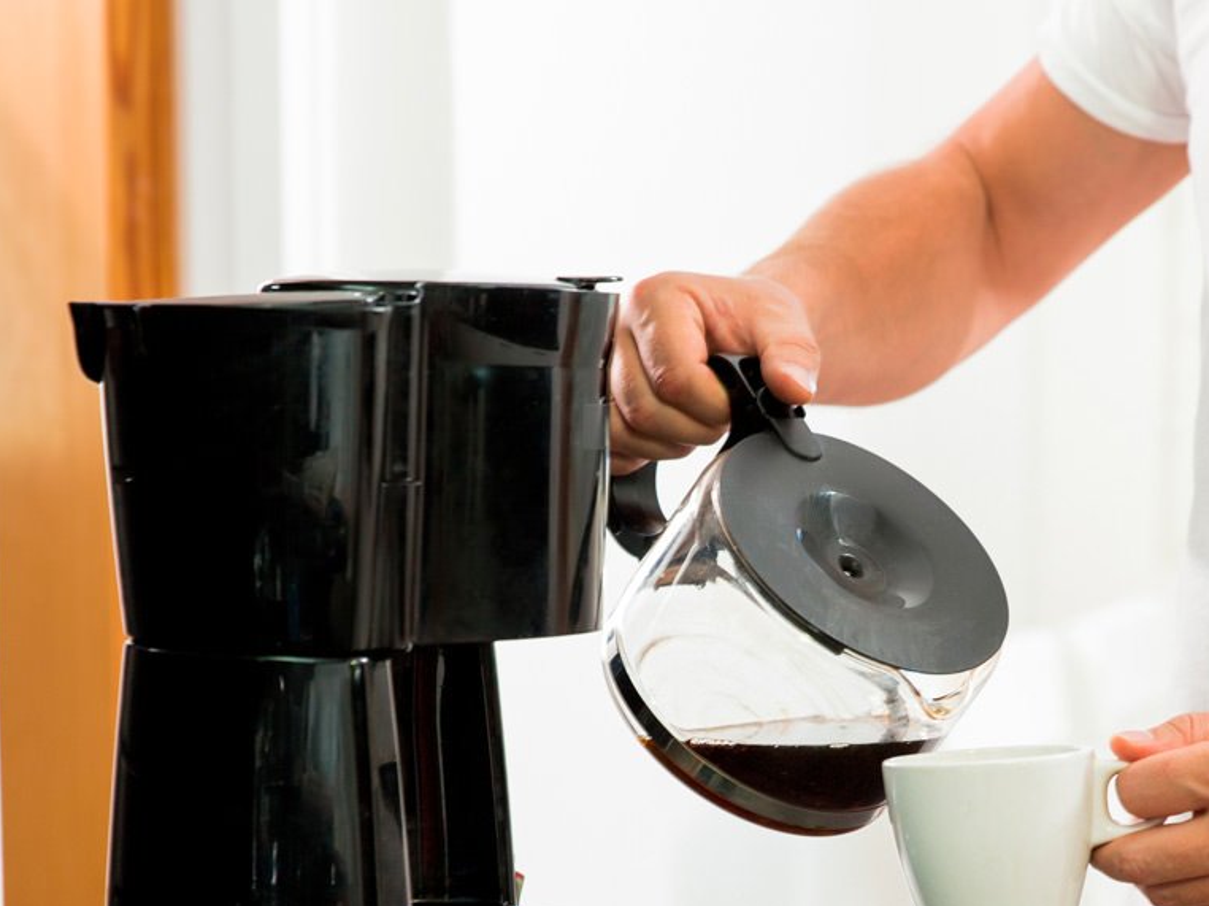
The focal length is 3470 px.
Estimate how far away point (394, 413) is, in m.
1.318
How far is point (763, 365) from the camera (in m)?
1.411
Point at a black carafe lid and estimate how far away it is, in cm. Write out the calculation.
Pixel: (852, 541)
Edges: (714, 367), (986, 662)
Size in the image = sqrt((986 - 714)^2 + (662 - 367)^2) = 401 px
Physical size ≈ 15.8 cm
Distance = focal length * physical size / size in the image = 3470 * 15.8 / 401 = 136.7 cm
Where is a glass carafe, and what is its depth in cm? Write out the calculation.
Pixel: (797, 619)
Edges: (754, 362), (811, 833)
Size in the image = sqrt((811 - 754)^2 + (833 - 362)^2) = 474 px
Physical size ≈ 18.8 cm
Distance = focal length * physical size / size in the image = 3470 * 18.8 / 474 = 137.6 cm
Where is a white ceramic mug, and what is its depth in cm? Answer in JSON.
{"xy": [1001, 863], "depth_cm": 133.8}
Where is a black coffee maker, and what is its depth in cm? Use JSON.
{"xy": [349, 657], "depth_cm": 131.9}
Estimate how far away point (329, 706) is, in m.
1.312
